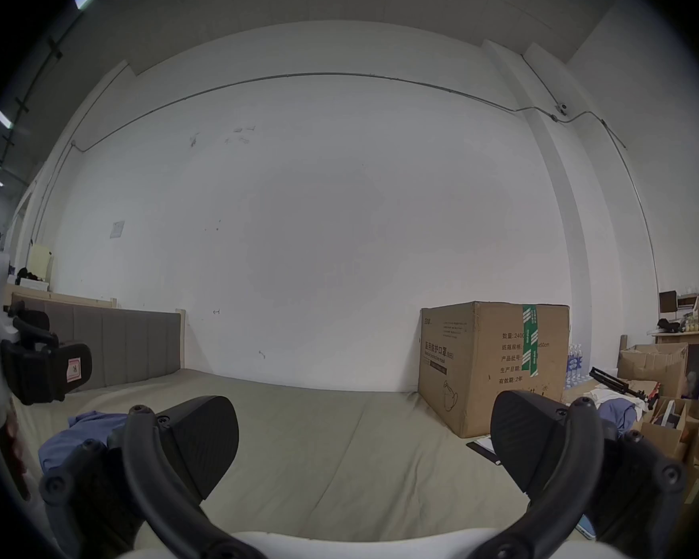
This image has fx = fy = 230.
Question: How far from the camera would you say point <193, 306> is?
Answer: 4.1 feet

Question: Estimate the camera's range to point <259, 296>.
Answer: 4.2 feet

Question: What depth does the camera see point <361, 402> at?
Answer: 3.3 feet

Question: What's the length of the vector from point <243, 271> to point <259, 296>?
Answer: 0.6 feet

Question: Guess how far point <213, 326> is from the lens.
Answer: 4.1 feet

